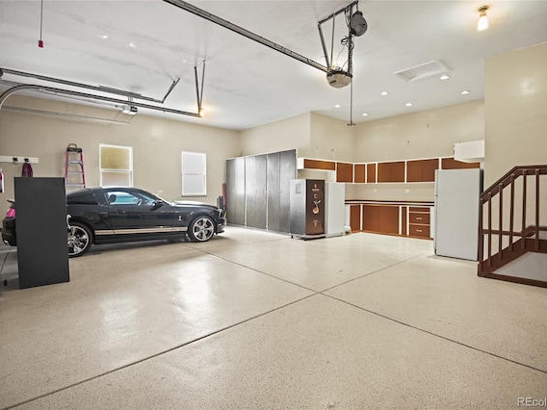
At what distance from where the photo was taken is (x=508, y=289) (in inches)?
144

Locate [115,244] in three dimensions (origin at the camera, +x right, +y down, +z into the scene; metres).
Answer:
(-3.66, 0.93, 6.64)

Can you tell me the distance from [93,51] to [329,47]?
383 cm

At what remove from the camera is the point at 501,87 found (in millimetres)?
4756

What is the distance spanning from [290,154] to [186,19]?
4686mm

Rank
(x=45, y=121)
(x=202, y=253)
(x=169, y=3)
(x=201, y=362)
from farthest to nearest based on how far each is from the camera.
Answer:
(x=45, y=121)
(x=202, y=253)
(x=169, y=3)
(x=201, y=362)

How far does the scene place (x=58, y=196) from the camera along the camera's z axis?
3731 millimetres

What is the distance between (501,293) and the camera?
138 inches

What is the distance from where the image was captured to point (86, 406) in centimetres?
162

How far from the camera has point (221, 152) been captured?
1043 centimetres

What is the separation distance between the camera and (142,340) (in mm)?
2369

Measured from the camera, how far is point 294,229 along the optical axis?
7.72 m

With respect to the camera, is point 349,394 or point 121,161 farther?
point 121,161

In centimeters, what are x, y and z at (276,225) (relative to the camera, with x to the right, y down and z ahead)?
(10, 62, 856)

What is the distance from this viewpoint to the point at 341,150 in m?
9.34

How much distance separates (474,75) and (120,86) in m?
7.31

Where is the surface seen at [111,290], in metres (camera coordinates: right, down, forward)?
(-2.02, 1.06, 3.57)

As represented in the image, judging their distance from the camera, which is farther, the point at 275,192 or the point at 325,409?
the point at 275,192

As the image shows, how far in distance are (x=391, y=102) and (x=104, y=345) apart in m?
7.81

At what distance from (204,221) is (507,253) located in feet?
18.9

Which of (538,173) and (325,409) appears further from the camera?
(538,173)

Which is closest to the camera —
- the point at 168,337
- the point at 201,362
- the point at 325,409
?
the point at 325,409

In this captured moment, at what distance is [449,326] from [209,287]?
2.63m
